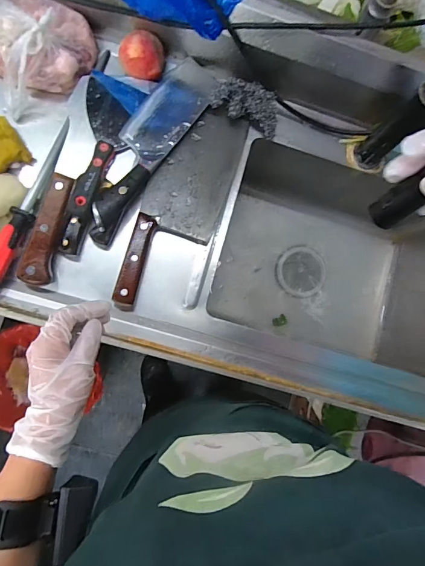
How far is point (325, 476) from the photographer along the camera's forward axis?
8.37 inches

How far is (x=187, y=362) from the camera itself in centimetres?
54.0

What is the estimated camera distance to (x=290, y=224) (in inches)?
31.67

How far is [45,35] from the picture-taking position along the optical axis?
19.98 inches

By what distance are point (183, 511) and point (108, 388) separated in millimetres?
1212

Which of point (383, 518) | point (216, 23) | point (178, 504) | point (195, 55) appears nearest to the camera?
point (383, 518)

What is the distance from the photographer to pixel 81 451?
1.27 meters

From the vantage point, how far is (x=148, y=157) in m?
0.54

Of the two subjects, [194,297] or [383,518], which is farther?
[194,297]

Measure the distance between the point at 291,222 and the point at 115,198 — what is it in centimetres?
42.8

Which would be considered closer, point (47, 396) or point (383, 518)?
point (383, 518)

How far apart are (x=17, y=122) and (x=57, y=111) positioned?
0.08m

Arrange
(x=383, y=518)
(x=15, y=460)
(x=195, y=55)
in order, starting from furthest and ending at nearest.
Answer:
(x=195, y=55), (x=15, y=460), (x=383, y=518)

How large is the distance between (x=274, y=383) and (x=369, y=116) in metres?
0.47

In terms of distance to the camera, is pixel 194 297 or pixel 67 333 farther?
pixel 194 297

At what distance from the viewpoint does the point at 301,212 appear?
0.81 m

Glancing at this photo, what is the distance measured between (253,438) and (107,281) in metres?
0.34

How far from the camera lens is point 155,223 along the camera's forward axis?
1.794ft

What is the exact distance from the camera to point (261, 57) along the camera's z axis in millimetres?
580

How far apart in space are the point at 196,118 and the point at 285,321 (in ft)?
1.41

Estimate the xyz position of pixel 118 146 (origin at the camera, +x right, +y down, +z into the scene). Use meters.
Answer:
(-0.140, -0.202, 0.537)

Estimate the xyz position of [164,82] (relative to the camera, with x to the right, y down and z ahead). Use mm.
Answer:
(-76, -315, 571)

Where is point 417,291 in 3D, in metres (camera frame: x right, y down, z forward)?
(0.433, 0.018, 0.765)
